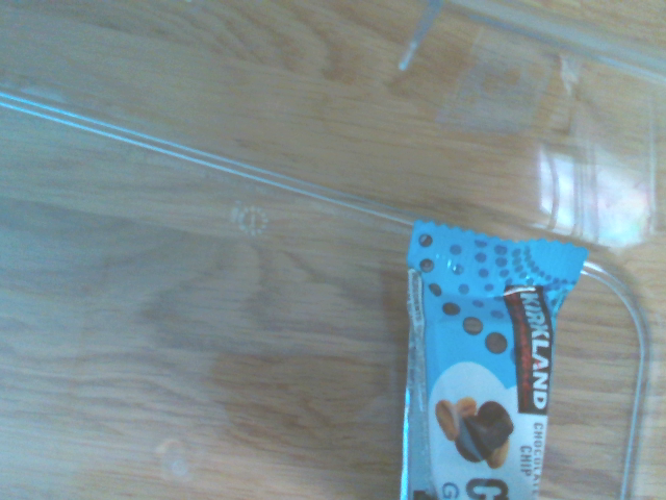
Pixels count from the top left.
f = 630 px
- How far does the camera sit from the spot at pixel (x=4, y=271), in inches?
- 6.0 inches.
